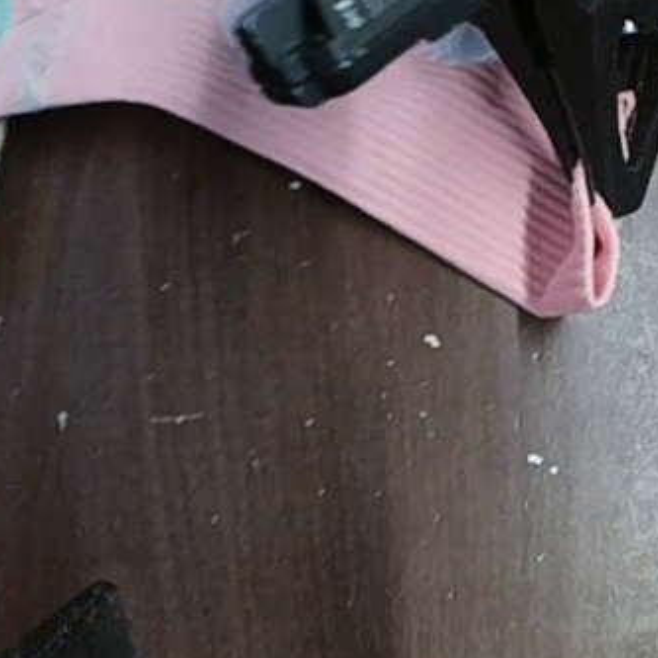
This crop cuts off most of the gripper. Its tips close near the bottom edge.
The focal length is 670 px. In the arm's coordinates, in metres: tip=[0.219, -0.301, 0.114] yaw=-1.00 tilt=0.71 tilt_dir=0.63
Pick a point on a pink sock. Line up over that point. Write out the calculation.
Pink sock: at (80, 16)
Spot straight below the gripper: (424, 553)
Error right in the image ~ -0.138 m
Error up in the image ~ 0.193 m
Image right, in the arm's axes = (cos(yaw), sin(yaw)) = (cos(-1.00), sin(-1.00)) = (0.540, -0.841)
Image up, in the arm's axes = (-sin(yaw), cos(yaw)) = (0.841, 0.540)
Move = error right * image right + error up * image up = -0.138 * (0.540, -0.841) + 0.193 * (0.841, 0.540) = (0.088, 0.220) m
Target = tip + move = (0.219, -0.301) + (0.088, 0.220) = (0.307, -0.081) m
Distance to move = sqrt(0.088**2 + 0.220**2) = 0.237 m
Lined up before the move (within 0.02 m)? 0.237 >= 0.02, so no
